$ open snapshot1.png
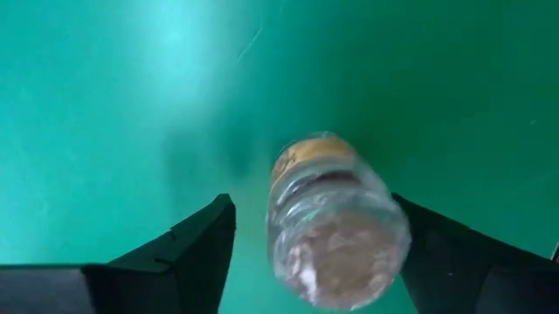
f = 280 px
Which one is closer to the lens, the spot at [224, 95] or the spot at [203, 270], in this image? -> The spot at [203, 270] is closer.
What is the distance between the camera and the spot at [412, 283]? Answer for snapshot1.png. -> 85 millimeters, roughly.
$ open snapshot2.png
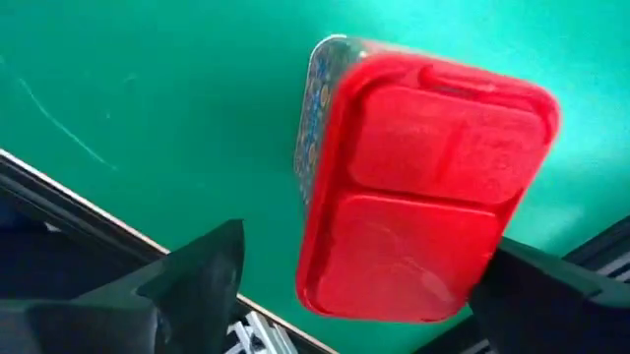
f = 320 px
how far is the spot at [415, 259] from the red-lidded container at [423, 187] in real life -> Somewhere around 20 millimeters.
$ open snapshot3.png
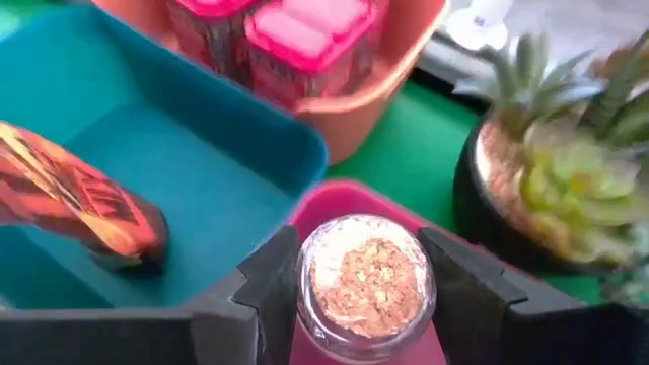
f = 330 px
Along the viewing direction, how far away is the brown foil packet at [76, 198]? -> It's roughly 121 millimeters from the lens.
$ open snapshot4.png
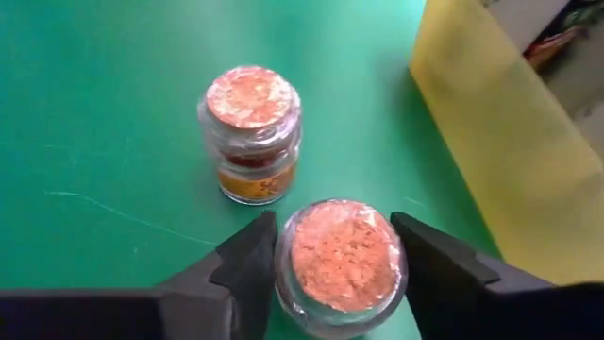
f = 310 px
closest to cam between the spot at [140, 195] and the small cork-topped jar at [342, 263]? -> The small cork-topped jar at [342, 263] is nearer.
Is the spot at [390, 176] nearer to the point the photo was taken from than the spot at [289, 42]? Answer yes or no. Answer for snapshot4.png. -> Yes.
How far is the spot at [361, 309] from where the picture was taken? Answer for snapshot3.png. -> Roughly 77 millimeters from the viewpoint.
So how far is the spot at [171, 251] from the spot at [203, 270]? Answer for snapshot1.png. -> Just about 13 millimeters.
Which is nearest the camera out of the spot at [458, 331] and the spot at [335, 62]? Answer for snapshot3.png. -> It's the spot at [458, 331].
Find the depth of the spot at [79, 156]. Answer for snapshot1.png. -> Around 122 millimeters.
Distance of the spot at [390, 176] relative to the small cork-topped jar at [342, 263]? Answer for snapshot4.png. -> That's roughly 93 millimeters.
